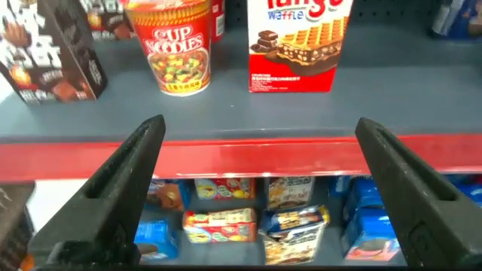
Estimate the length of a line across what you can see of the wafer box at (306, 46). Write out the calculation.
Physical span ≈ 9.5 cm
Edges: (248, 46), (342, 46)
Span in the image = 342 - 248 = 94 px
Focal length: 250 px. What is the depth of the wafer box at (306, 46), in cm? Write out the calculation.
Depth = focal length * physical span / span in the image = 250 * 9.5 / 94 = 25.3 cm
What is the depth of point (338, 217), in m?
0.576
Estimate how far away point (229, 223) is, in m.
0.516
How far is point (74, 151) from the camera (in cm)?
24.0
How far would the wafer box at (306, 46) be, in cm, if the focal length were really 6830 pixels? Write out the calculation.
Depth = focal length * physical span / span in the image = 6830 * 9.5 / 94 = 690.3 cm
